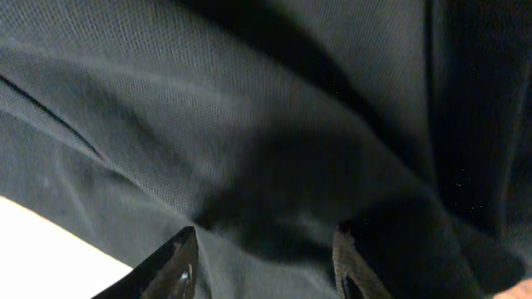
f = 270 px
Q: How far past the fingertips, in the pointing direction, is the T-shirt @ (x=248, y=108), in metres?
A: 0.009 m
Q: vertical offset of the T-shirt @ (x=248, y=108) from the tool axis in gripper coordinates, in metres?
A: up 0.048 m
